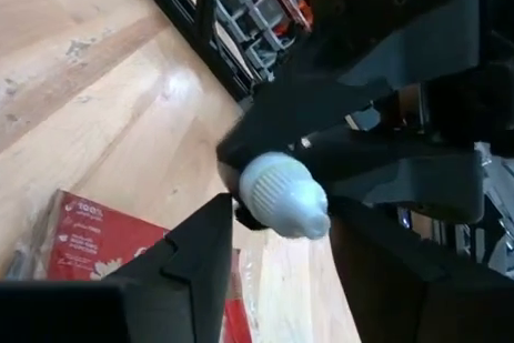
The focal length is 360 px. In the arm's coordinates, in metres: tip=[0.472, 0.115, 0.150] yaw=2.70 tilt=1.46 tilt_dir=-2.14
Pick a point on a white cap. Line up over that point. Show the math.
White cap: pixel (283, 198)
Spot straight below the gripper: (279, 206)
Error right in the picture ~ -0.015 m
Error up in the picture ~ -0.019 m (measured parallel to the ground, though from here the point appears above the landing spot)
Picture right, in the arm's axes = (cos(yaw), sin(yaw)) = (cos(2.70), sin(2.70)) = (-0.904, 0.427)
Picture up, in the arm's axes = (-sin(yaw), cos(yaw)) = (-0.427, -0.904)
Move = error right * picture right + error up * picture up = -0.015 * (-0.904, 0.427) + (-0.019) * (-0.427, -0.904) = (0.022, 0.011) m
Goal = tip + move = (0.472, 0.115) + (0.022, 0.011) = (0.494, 0.126) m
Length of the move = sqrt(0.022**2 + 0.011**2) = 0.025 m
Lined up to begin with (within 0.02 m)? 0.025 >= 0.02, so no
